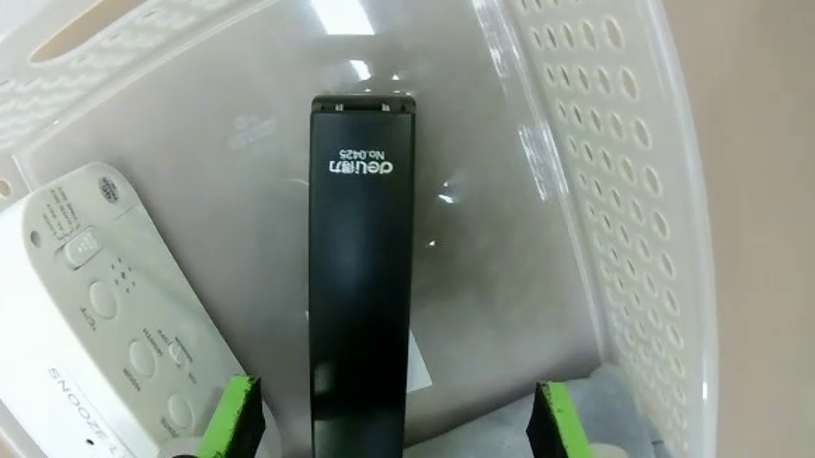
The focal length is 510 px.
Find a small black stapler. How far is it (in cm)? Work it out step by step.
Pixel: (359, 296)
Opposite edges: (309, 289), (410, 291)
Size in pixels = √((410 - 309)² + (291 - 289)²) = 101 px
True size ≈ 2.9 cm
Depth = focal length × true size / size in pixels = 510 × 2.9 / 101 = 14.6 cm
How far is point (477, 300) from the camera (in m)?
0.191
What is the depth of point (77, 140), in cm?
17.0
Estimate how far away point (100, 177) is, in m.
0.152
